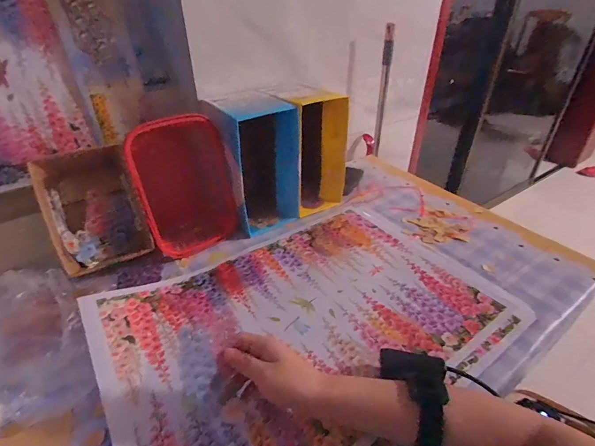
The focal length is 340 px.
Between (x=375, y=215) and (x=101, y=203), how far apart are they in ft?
1.62

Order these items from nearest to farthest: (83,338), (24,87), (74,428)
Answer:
1. (74,428)
2. (83,338)
3. (24,87)

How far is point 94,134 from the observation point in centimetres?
60.7

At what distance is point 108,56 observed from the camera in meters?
0.57

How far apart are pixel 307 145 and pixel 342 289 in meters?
0.31

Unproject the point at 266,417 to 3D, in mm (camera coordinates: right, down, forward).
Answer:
(-32, 206, 356)

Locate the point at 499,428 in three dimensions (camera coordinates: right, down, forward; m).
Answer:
(0.196, 0.199, 0.327)

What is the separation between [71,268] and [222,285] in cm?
21.8

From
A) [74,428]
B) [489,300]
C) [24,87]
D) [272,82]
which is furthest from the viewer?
[272,82]

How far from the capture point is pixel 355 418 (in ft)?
1.05

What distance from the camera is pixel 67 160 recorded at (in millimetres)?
511

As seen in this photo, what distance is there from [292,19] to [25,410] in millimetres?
736

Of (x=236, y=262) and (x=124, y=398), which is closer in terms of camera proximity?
(x=124, y=398)

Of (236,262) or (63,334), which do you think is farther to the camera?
(236,262)

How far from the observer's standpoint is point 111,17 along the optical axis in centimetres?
55.3

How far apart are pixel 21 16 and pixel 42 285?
40.6 centimetres

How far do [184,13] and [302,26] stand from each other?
245mm

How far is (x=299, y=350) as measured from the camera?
0.42 m

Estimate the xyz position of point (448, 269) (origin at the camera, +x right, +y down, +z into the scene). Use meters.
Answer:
(0.245, 0.075, 0.546)

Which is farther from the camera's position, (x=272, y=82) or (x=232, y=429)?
(x=272, y=82)

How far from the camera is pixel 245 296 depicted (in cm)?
50.0

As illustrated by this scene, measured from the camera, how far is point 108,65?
57.6cm

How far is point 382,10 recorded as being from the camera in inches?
32.94
